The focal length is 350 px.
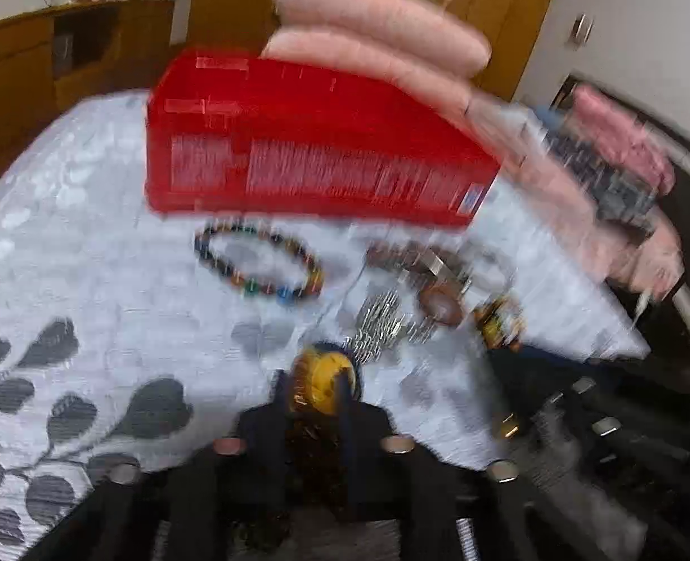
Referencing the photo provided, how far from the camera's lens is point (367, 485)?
0.067 m

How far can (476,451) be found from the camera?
0.438 ft

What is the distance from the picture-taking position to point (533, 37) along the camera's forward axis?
2.440 metres

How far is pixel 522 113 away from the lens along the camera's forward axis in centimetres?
101.3

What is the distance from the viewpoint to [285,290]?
0.537ft

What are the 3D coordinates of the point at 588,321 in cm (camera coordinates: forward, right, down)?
(24.3, 21.1, 3.3)

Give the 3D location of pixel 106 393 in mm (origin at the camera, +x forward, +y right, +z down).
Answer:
(103, -89, 42)

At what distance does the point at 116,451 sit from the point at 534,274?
306mm

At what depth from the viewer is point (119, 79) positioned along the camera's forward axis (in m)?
1.563

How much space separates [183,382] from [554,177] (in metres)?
1.101

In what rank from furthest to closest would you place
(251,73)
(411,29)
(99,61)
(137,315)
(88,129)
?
(99,61)
(411,29)
(251,73)
(88,129)
(137,315)

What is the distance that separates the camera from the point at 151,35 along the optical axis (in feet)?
5.605

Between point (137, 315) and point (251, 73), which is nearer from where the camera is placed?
point (137, 315)

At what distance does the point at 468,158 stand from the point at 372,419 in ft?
0.638

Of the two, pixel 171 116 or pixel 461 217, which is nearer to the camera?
pixel 171 116

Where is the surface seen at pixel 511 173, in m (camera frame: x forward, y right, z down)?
(0.832, 0.456, -0.290)

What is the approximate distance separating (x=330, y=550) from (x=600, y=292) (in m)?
0.350

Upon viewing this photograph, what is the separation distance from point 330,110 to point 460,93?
0.746 metres

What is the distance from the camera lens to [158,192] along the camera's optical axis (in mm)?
173

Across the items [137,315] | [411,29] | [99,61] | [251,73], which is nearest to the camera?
[137,315]

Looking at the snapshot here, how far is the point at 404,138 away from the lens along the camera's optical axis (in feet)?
0.642

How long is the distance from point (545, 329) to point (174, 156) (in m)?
0.259
